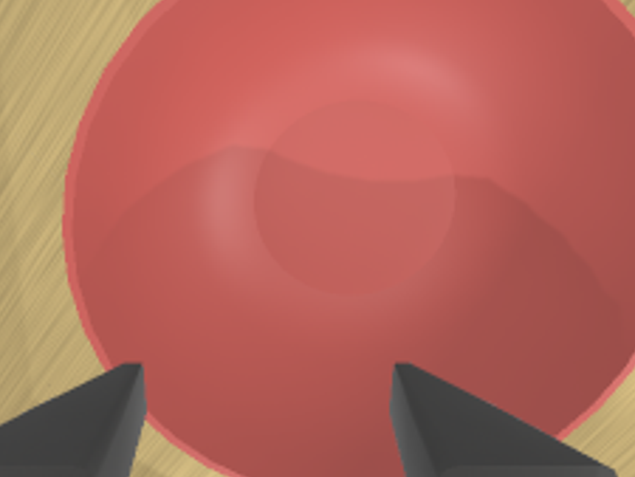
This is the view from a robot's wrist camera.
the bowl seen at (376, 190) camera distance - 26 cm
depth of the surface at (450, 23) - 22 cm
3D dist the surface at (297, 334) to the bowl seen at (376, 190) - 7 cm
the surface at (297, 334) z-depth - 27 cm
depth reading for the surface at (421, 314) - 27 cm
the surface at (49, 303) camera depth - 27 cm
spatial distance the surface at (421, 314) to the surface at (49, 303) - 16 cm
